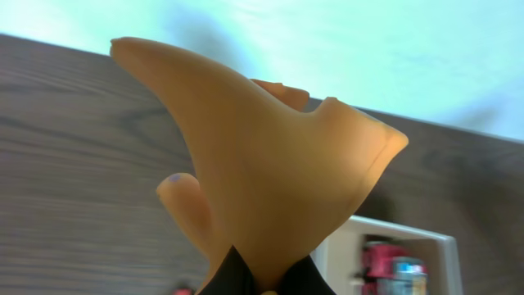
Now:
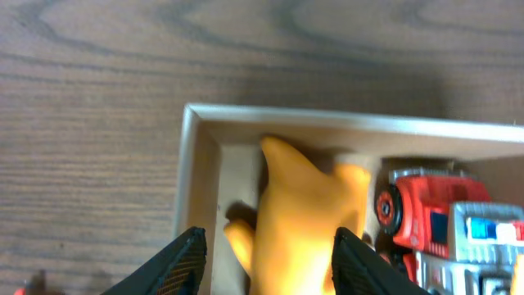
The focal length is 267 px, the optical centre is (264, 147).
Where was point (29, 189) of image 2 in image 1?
[171, 233]
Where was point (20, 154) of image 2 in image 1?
[167, 211]
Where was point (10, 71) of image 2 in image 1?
[165, 161]
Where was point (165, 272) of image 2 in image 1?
on the gripper
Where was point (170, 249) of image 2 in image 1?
on the gripper
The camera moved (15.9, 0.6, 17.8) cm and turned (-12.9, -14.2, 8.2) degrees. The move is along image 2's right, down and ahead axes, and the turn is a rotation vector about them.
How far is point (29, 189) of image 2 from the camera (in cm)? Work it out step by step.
Same point in image 1: (171, 233)
Lens distortion: small
With the camera's turn undone = (171, 233) rotated by (12.9, 14.2, -8.2) degrees = (251, 174)
Disparity in x = 251 − 29 = 222 px
Pixels from centre = 251 − 264 = -13 px
Depth = (focal length × move right − pixels from centre × move ahead) / disparity = (267 × 15.9 − (-13) × 17.8) / 222 = (4245.3 − (-231.4)) / 222 = 4476.7 / 222 = 20.2 cm
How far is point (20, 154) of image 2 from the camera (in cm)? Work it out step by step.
Same point in image 1: (167, 211)
Lens distortion: small
With the camera's turn undone = (167, 211) rotated by (12.9, 14.2, -8.2) degrees = (244, 155)
Disparity in x = 244 − 20 = 224 px
Pixels from centre = 244 − 264 = -20 px
Depth = (focal length × move right − pixels from centre × move ahead) / disparity = (267 × 15.9 − (-20) × 17.8) / 224 = (4245.3 − (-356)) / 224 = 4601.3 / 224 = 20.5 cm
